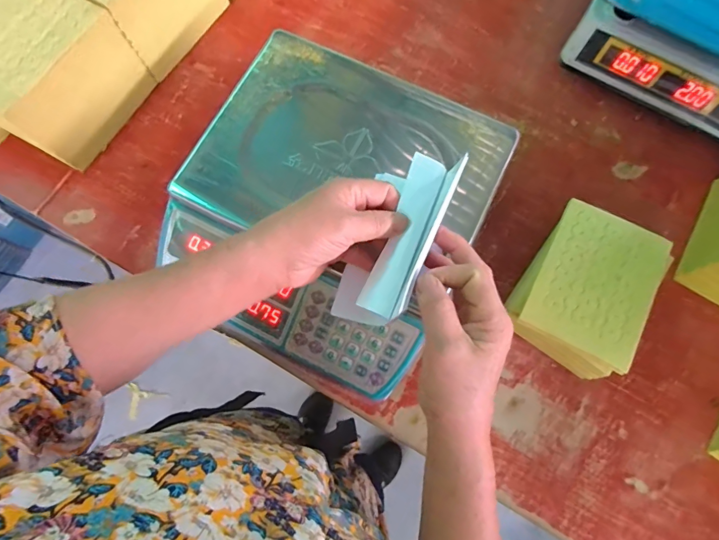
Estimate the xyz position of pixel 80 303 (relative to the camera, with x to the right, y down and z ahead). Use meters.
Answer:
(-0.201, 0.025, 0.288)

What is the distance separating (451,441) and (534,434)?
21.7 cm

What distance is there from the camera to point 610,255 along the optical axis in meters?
0.426

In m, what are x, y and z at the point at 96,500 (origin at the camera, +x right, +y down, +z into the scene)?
(-0.127, 0.112, 0.189)

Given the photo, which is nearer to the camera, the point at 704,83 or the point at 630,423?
the point at 630,423

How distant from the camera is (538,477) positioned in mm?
420

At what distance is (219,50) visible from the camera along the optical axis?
0.581 metres

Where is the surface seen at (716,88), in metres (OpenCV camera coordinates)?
(0.438, -0.220, 0.492)

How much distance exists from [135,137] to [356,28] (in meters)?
0.343

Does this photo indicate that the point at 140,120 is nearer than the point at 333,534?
No

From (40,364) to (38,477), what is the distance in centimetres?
10.5

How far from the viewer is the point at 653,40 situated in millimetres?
495

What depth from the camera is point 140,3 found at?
48.4 cm

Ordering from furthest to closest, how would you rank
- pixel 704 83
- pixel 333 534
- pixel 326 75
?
pixel 704 83 > pixel 326 75 > pixel 333 534

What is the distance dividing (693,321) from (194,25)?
0.741 meters

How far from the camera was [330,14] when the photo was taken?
1.953 ft

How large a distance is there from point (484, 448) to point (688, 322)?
0.361 metres

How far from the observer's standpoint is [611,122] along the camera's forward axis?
54.7cm

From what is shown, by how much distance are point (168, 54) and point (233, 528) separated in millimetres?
578

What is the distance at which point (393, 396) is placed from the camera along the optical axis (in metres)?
0.444

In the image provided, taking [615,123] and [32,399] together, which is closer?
[32,399]

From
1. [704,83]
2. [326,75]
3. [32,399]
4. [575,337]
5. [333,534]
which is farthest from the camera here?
[704,83]

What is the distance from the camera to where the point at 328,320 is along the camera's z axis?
40.6 cm
